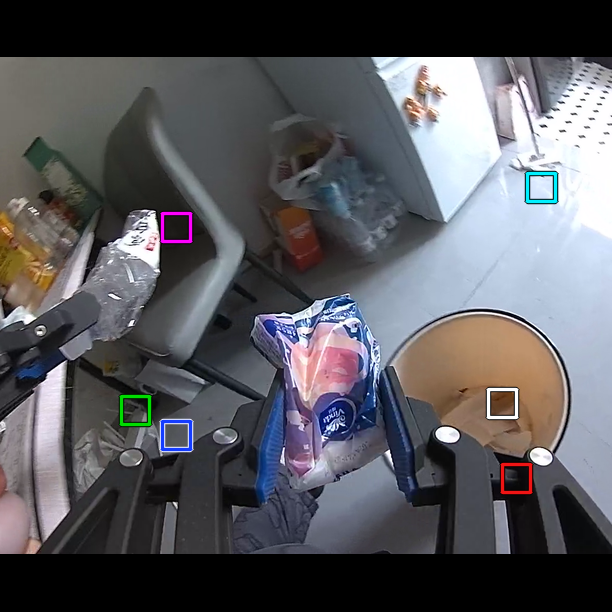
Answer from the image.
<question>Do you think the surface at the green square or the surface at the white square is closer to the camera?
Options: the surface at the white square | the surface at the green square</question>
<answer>the surface at the white square</answer>
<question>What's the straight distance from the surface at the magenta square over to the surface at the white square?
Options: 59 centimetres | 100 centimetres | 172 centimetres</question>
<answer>100 centimetres</answer>
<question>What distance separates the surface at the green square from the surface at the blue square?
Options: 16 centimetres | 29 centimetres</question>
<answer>29 centimetres</answer>
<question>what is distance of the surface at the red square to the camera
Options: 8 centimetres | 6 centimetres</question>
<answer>6 centimetres</answer>
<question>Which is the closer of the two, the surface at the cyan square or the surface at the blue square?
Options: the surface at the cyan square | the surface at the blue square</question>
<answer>the surface at the cyan square</answer>
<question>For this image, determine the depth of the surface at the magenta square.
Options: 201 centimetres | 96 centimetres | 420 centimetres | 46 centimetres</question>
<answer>96 centimetres</answer>
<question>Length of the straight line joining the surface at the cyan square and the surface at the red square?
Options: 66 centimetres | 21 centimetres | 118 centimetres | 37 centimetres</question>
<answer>118 centimetres</answer>
